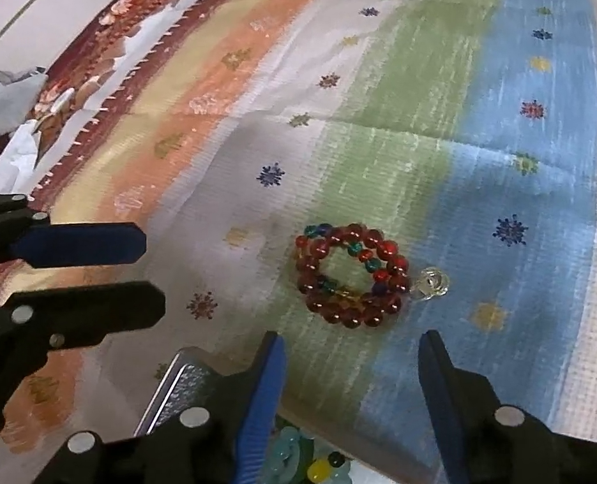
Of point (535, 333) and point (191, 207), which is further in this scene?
point (191, 207)

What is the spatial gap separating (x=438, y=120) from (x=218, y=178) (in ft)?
0.627

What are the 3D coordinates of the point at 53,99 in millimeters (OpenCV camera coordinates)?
(-446, -250, 568)

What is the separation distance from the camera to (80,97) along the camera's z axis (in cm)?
52.8

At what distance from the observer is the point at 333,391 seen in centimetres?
22.8

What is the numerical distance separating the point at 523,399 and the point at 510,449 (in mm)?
155

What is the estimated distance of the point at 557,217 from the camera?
221mm

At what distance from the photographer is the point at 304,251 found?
0.279m

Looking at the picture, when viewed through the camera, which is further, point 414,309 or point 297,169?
point 297,169

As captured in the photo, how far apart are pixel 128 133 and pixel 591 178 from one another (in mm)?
473

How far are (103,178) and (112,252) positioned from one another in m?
0.298

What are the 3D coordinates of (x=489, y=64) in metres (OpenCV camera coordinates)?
(0.167, -0.163, 0.298)

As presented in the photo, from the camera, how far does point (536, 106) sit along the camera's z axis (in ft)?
0.864

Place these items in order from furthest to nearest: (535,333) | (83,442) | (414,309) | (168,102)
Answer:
(168,102) > (414,309) > (535,333) > (83,442)

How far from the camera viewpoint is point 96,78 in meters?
0.547

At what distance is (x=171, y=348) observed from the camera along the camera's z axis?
0.274 metres

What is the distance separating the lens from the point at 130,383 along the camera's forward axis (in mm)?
271
